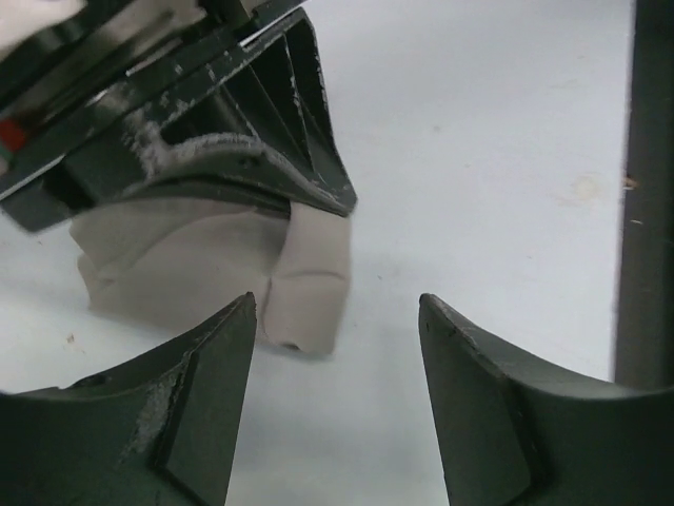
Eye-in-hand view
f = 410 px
Let me check the distance from the surface at (460,79) to the taupe-grey underwear located at (200,264).
A: 4.4 centimeters
B: 8.3 centimeters
C: 29.7 centimeters
D: 15.7 centimeters
D

How much distance separates the camera from the taupe-grey underwear located at (200,264)?
A: 30.8 centimeters
B: 76.9 centimeters
C: 48.7 centimeters
D: 19.5 centimeters
D

Estimate the true distance between the surface at (622,195) and the surface at (150,386).
A: 20.0 centimeters
B: 4.5 centimeters
C: 42.0 centimeters
D: 9.5 centimeters
A

How far does the surface at (353,452) lie from the point of view of this shot?
A: 10.5 centimeters
B: 29.3 centimeters
C: 17.5 centimeters
D: 48.9 centimeters
C

The surface at (150,386) closer than the surface at (622,195)?
A: No
B: Yes
B

Kindly provide the distance between the surface at (141,112) and the surface at (353,452).
A: 15.5 centimeters
B: 28.1 centimeters
A

Camera-to-surface at (141,112) range?
A: 7.5 centimeters
B: 15.5 centimeters
C: 5.2 centimeters
D: 10.8 centimeters
A

Estimate the distance that separates the surface at (449,287) and the surface at (275,361).
A: 3.3 centimeters
B: 5.3 centimeters
C: 8.6 centimeters
D: 2.0 centimeters
C

